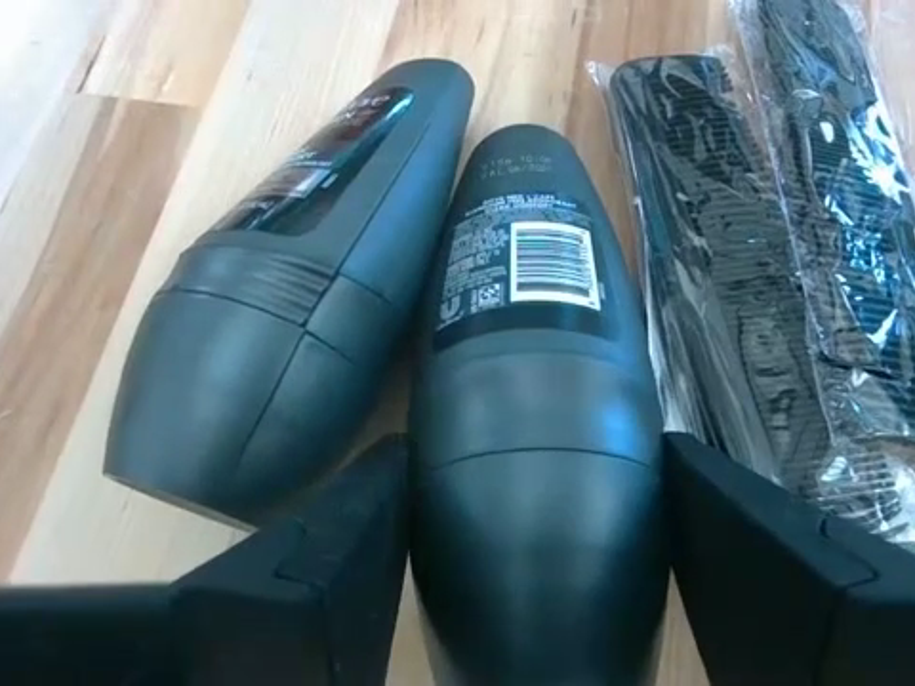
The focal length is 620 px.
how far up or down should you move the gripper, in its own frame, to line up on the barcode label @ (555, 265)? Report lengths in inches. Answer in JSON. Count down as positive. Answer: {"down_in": -1.3}
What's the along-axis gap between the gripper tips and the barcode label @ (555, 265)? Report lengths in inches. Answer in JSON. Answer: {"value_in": 0.4}
